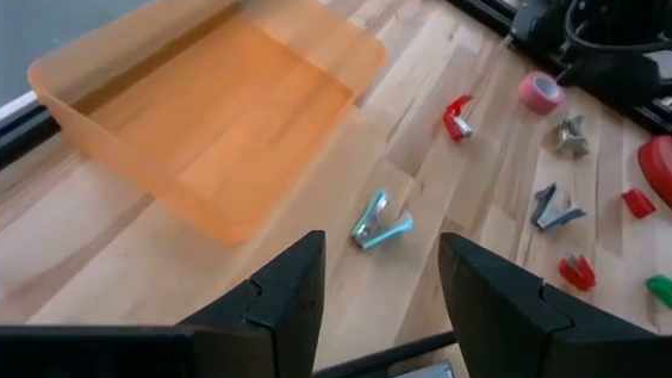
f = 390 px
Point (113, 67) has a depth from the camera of 33 cm.
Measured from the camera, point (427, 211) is 39 cm away.
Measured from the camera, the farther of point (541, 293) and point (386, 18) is point (386, 18).
